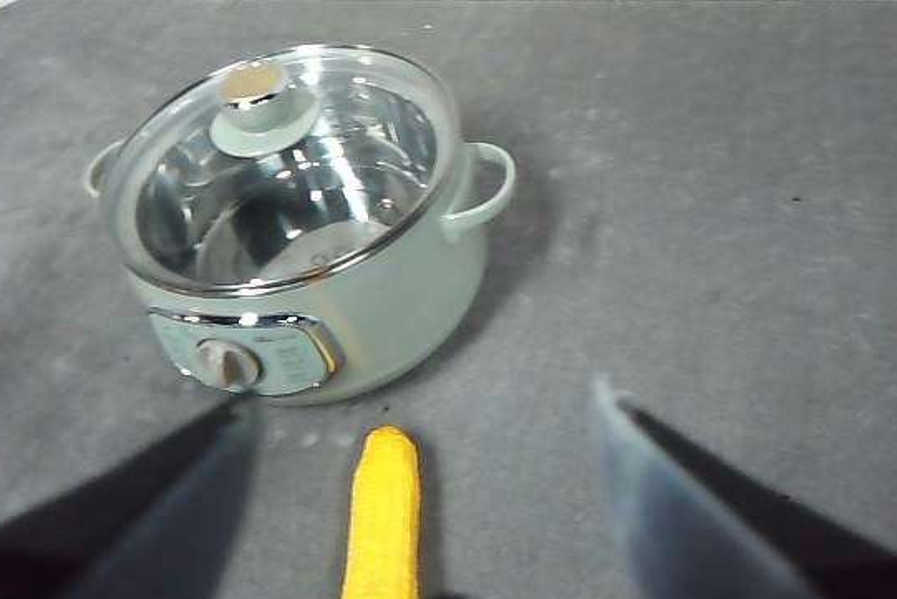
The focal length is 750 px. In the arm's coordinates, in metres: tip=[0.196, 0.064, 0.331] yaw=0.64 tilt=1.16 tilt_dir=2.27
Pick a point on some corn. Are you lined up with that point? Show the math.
Corn: at (380, 538)
Spot straight below the gripper: below the image
Offset right in the image ≈ -0.072 m
Offset up in the image ≈ 0.116 m
Image right, in the arm's axes = (cos(yaw), sin(yaw)) = (cos(0.64), sin(0.64)) = (0.802, 0.597)
Image up, in the arm's axes = (-sin(yaw), cos(yaw)) = (-0.597, 0.802)
Move = offset right · image right + offset up · image up = -0.072 · (0.802, 0.597) + 0.116 · (-0.597, 0.802) = (-0.127, 0.050) m
New position = tip + move = (0.196, 0.064) + (-0.127, 0.050) = (0.069, 0.114) m
Length of the move = √((-0.127)² + 0.050²) = 0.136 m
Lined up (within 0.02 m)? 0.136 ≥ 0.02, so no
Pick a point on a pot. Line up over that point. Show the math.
Pot: at (380, 306)
Spot straight below the gripper: below the image
Offset right in the image ≈ -0.066 m
Offset up in the image ≈ 0.228 m
Image right, in the arm's axes = (cos(yaw), sin(yaw)) = (cos(0.64), sin(0.64)) = (0.802, 0.597)
Image up, in the arm's axes = (-sin(yaw), cos(yaw)) = (-0.597, 0.802)
Move = offset right · image right + offset up · image up = -0.066 · (0.802, 0.597) + 0.228 · (-0.597, 0.802) = (-0.189, 0.143) m
New position = tip + move = (0.196, 0.064) + (-0.189, 0.143) = (0.007, 0.207) m
Length of the move = √((-0.189)² + 0.143²) = 0.237 m
Lined up before moving (within 0.02 m)? 0.237 ≥ 0.02, so no
